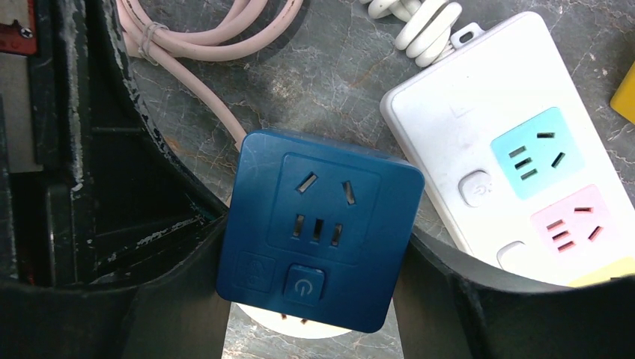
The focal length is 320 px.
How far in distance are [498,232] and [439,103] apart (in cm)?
7.0

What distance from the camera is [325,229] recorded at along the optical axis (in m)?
0.104

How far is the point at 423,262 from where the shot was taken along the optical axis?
0.093 meters

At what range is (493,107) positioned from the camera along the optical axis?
0.486ft

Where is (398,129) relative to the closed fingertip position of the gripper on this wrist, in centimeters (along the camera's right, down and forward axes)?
(4.1, -4.1, 0.4)

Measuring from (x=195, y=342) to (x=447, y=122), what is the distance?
0.440 ft

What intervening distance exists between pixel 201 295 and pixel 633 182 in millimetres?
230

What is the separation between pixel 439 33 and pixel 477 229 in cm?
9.5

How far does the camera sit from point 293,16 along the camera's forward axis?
17.2 cm

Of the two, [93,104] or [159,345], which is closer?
[159,345]

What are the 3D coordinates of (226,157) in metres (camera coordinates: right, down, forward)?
(-0.053, -0.014, 0.192)

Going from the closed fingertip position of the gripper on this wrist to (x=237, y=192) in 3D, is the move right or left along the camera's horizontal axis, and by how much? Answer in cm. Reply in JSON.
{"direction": "left", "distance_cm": 2.3}

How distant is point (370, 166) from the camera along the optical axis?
0.101 metres

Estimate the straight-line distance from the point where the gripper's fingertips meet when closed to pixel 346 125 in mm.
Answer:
62

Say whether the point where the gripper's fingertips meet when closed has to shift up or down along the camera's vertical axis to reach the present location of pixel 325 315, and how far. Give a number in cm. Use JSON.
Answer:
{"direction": "down", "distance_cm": 2.8}

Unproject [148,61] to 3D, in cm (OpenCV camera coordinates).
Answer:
(-9.6, -6.8, 18.4)

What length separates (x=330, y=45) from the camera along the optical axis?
177 millimetres

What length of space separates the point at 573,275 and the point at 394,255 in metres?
0.120

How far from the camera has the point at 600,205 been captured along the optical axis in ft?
0.503

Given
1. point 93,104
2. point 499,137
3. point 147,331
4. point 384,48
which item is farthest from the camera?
point 384,48

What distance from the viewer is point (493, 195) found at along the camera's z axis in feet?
0.510

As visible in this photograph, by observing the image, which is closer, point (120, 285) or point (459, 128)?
point (120, 285)

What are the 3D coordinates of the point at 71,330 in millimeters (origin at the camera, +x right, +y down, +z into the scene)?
(-38, 23, 49)

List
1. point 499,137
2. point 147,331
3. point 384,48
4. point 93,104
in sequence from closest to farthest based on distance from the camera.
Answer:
point 147,331
point 93,104
point 499,137
point 384,48

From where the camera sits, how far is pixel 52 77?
0.075 metres

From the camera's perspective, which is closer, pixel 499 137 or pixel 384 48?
pixel 499 137

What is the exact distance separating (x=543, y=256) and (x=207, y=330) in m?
0.158
